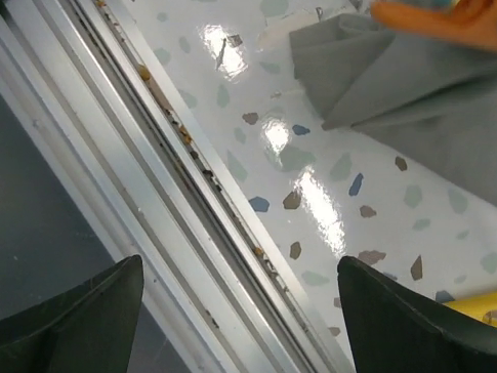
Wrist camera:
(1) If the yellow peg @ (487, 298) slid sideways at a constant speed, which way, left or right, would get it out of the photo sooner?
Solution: right
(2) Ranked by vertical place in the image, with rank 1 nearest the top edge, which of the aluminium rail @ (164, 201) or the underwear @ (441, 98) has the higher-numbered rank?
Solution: the aluminium rail
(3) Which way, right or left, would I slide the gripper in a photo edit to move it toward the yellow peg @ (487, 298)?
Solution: right
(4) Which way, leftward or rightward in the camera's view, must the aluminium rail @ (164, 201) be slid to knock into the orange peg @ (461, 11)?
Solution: rightward
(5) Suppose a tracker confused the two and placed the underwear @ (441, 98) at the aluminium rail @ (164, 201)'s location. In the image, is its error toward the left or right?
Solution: left
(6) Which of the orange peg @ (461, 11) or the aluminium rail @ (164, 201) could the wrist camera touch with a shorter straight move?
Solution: the orange peg
